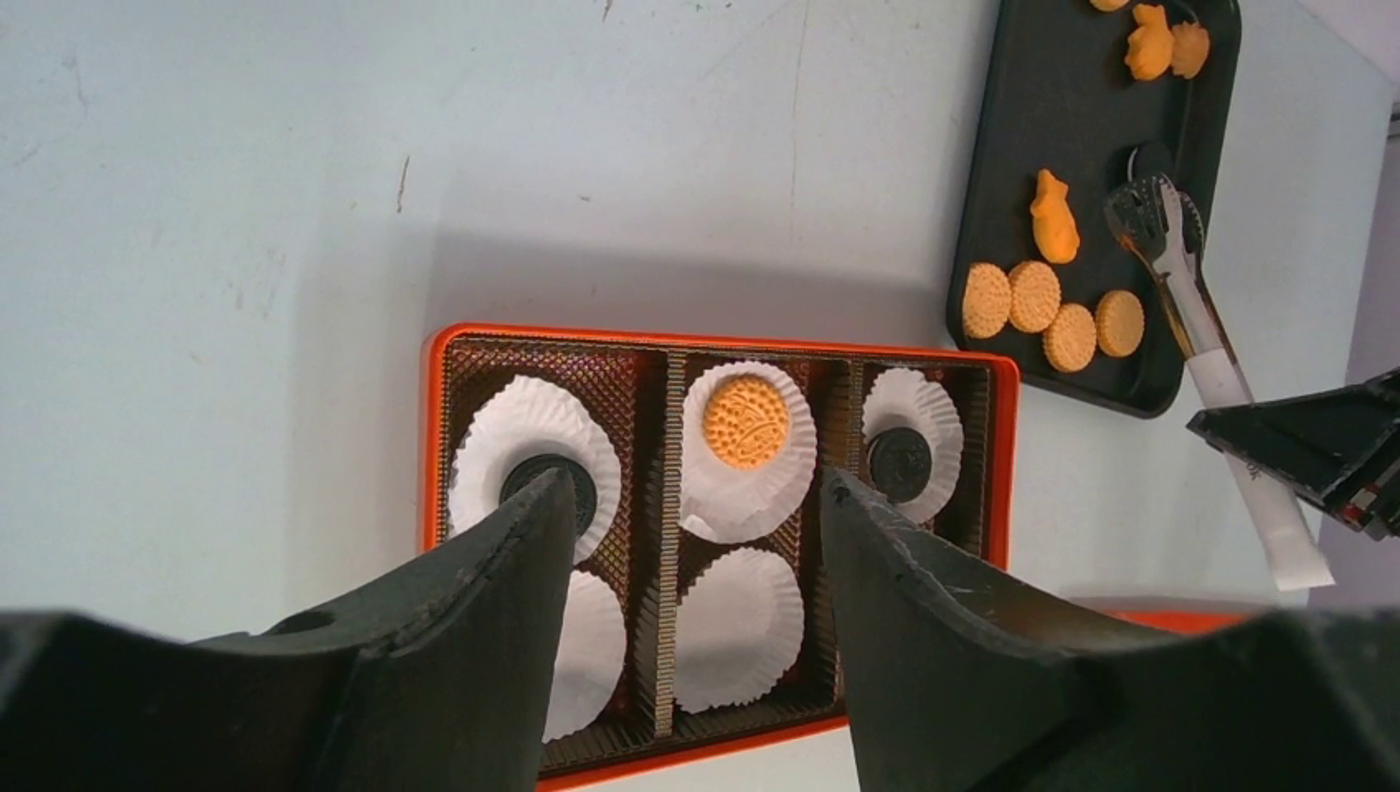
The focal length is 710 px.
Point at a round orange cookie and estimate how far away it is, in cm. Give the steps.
Location: (745, 411)
Edge pixels: (725, 381), (766, 463)
Apparent size = √((766 - 725)² + (463 - 381)²) = 92 px
Actual size ≈ 5.1 cm
Depth = focal length · actual size / apparent size = 710 · 5.1 / 92 = 39.4 cm
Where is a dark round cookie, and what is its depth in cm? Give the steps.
Location: (902, 454)
Edge pixels: (890, 431), (912, 499)
Apparent size = √((912 - 890)² + (499 - 431)²) = 71 px
Actual size ≈ 4.5 cm
Depth = focal length · actual size / apparent size = 710 · 4.5 / 71 = 45.0 cm
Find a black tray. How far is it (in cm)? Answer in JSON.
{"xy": [1072, 114], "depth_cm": 50.0}
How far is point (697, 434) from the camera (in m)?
0.373
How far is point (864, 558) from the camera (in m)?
0.105
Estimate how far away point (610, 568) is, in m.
0.357
